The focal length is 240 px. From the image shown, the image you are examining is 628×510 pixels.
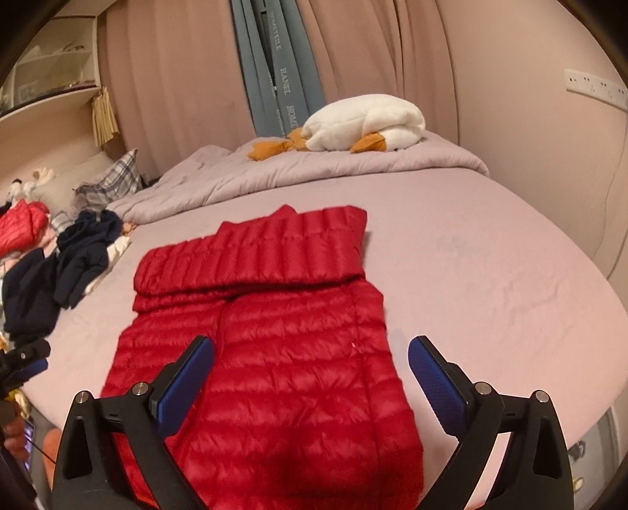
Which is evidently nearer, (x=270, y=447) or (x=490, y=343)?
(x=270, y=447)

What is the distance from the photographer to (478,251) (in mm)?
348

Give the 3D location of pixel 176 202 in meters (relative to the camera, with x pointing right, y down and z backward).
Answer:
(-0.528, -0.265, -0.811)

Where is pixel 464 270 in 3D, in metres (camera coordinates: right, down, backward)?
(0.231, 0.000, -0.320)

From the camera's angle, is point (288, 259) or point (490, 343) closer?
point (490, 343)

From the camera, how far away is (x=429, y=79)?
3.240 ft

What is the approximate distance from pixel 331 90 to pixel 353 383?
4.815 ft

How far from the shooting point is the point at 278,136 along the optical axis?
133.5 centimetres

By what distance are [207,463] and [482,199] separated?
726 millimetres

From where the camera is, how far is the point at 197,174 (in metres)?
1.05

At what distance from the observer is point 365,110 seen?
704 millimetres

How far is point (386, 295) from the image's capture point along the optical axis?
12.42 inches

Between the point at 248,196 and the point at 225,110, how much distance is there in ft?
2.96

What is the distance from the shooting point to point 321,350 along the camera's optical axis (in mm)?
245

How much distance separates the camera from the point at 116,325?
1.234 feet

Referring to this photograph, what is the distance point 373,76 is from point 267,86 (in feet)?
2.02

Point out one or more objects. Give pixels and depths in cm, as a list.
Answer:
- folded sleeve [255,251]: 34.8 cm
- plaid pillow [114,181]: 95.6 cm

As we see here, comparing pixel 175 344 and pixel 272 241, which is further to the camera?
pixel 272 241
